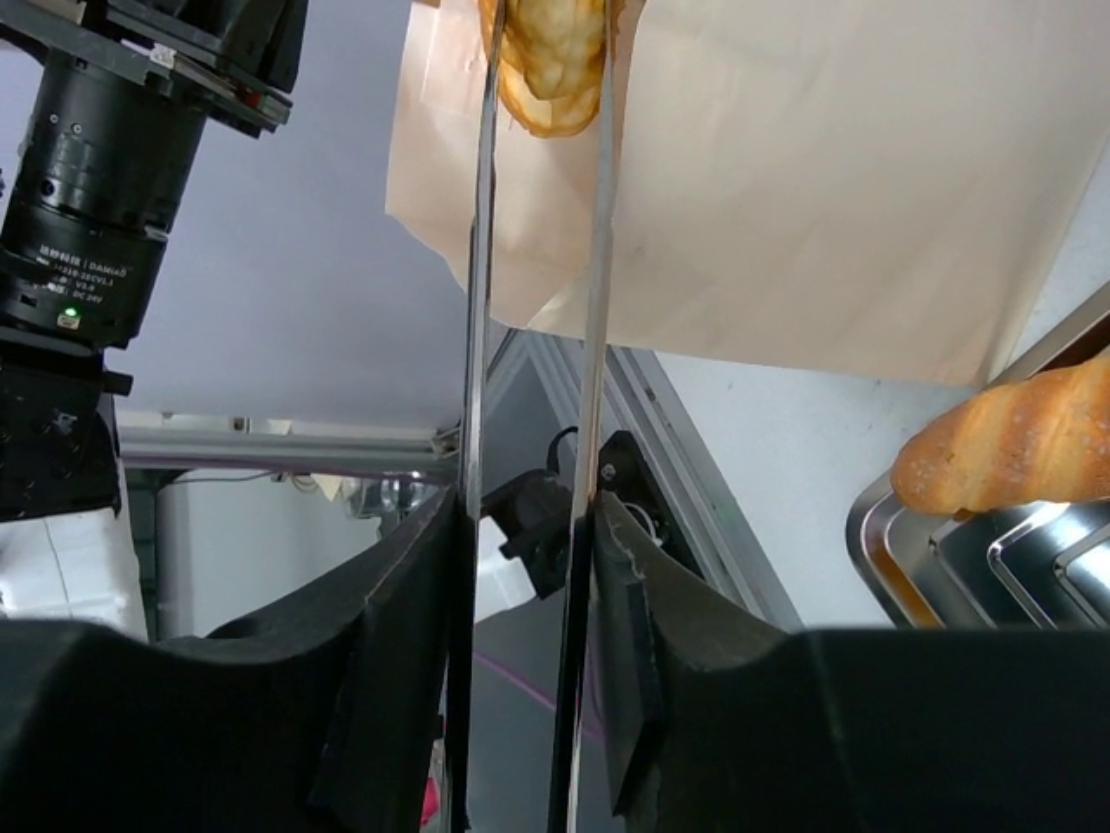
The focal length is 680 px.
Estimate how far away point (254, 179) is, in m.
0.550
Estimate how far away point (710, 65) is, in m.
0.175
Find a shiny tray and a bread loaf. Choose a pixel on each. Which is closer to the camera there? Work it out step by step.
Shiny tray: pixel (1024, 564), depth ≈ 35.0 cm
Bread loaf: pixel (1027, 441), depth ≈ 31.7 cm
Compare the depths: 31.7 < 35.0
Answer: bread loaf
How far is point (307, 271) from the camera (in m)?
0.635
